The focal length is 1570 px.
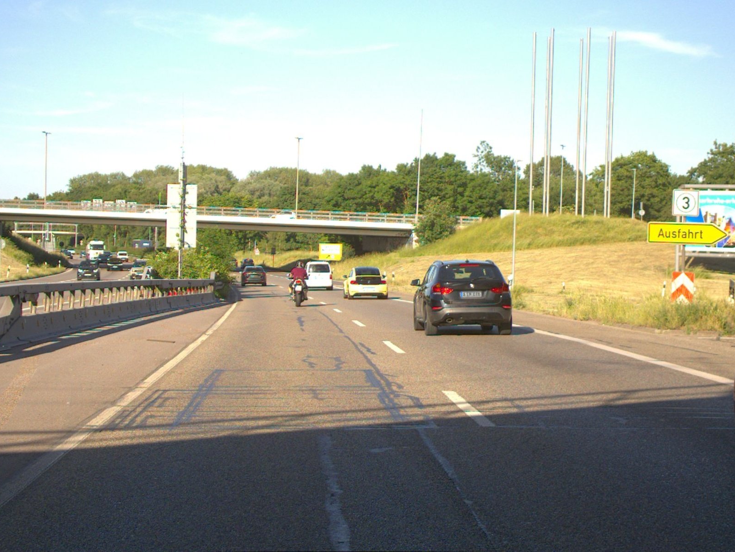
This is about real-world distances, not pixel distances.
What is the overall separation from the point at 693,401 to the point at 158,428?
20.8ft

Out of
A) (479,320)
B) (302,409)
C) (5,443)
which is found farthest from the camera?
(479,320)

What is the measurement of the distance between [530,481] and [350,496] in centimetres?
140

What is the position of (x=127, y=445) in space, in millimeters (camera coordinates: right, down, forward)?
(-1956, 1371, 12768)

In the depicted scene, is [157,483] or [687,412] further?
[687,412]

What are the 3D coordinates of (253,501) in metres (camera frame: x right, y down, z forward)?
(-0.72, 1.40, 9.89)

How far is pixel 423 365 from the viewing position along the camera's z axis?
22964mm

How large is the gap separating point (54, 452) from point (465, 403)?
560cm

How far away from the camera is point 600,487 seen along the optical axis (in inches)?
419

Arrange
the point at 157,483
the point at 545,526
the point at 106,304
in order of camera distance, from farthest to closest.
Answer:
1. the point at 106,304
2. the point at 157,483
3. the point at 545,526

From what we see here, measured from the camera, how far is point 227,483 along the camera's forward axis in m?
10.7

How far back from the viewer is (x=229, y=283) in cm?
6400

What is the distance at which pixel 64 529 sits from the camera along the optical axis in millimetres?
8918

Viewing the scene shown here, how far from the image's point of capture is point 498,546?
843cm

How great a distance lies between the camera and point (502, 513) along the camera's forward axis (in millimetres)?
9488

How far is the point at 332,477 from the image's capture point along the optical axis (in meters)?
11.0

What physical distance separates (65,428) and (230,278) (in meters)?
55.0

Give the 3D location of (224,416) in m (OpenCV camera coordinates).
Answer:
(-1.39, 1.35, 15.26)

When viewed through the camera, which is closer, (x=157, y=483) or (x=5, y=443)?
(x=157, y=483)

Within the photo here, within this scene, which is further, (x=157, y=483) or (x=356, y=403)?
(x=356, y=403)

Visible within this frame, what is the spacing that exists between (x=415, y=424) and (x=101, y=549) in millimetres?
6446

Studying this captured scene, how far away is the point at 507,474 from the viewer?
11262mm

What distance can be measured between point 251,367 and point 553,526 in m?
13.6
